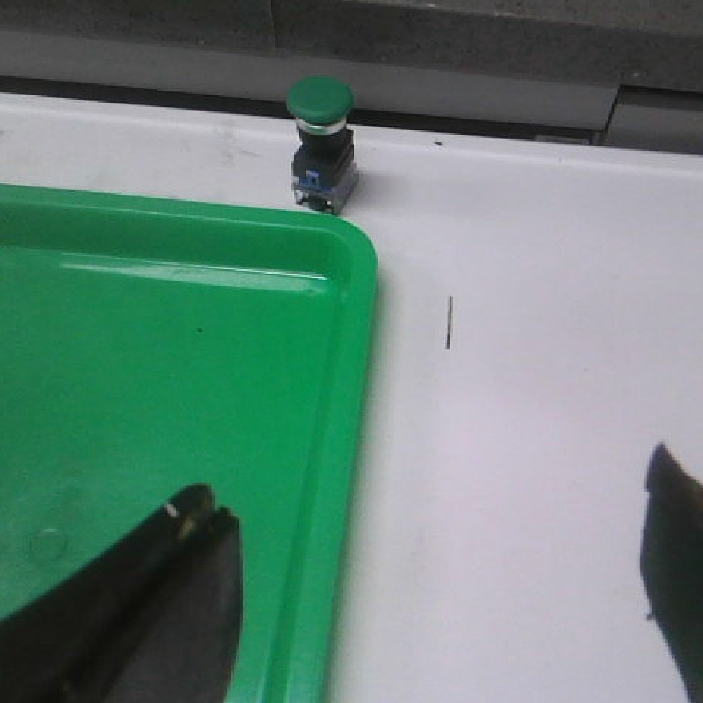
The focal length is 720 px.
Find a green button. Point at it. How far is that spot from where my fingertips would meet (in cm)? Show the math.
Where the fingertips would meet: pixel (440, 532), depth ≈ 11.7 cm
Green button: pixel (320, 98), depth ≈ 40.4 cm
Forward = object depth - fingertip depth = 40.4 - 11.7 = 28.7 cm
Right of the fingertips ≈ -6.0 cm
Down from the fingertips ≈ -16.4 cm
Total distance = √(forward² + right² + down²) = √(28.7² + (-6.0)² + (-16.4)²) = 33.6 cm
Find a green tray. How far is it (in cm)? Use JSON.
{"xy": [154, 347], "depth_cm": 38.6}
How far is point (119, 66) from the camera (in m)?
0.488
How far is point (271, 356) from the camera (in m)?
0.387
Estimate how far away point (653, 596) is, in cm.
11.0
